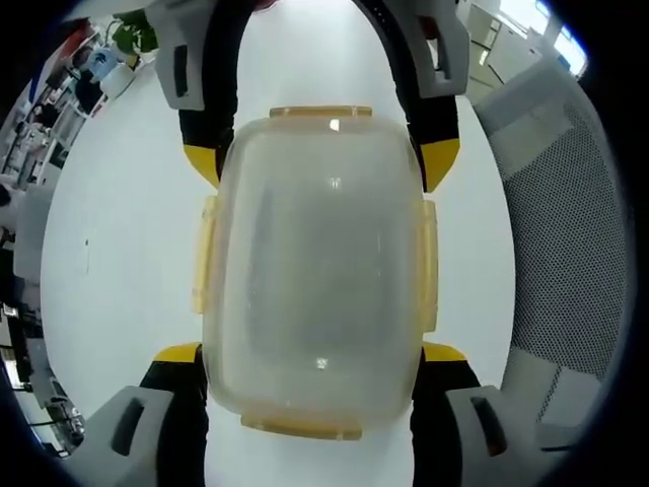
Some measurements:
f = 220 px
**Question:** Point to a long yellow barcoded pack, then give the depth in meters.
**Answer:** I can't tell, because I don't see any long yellow barcoded pack.

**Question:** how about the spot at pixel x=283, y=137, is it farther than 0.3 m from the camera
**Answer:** no

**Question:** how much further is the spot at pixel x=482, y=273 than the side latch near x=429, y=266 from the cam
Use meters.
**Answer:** It's 0.051 m deeper.

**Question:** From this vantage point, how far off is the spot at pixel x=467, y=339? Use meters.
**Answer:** The camera is 0.138 m from the spot at pixel x=467, y=339.

